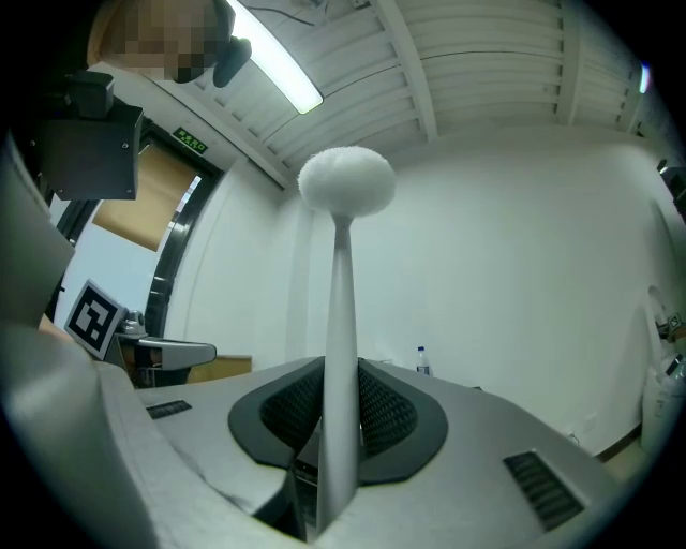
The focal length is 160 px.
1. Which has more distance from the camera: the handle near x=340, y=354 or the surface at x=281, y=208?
The surface at x=281, y=208.
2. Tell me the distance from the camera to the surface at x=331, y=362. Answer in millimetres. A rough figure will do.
95 mm.
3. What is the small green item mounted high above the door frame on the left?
An exit sign
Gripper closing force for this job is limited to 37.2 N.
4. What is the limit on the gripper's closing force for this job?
37.2 N
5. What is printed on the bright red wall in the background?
The wall in the background is plain white, not red, and has nothing printed on it.
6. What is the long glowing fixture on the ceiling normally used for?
Lighting the room
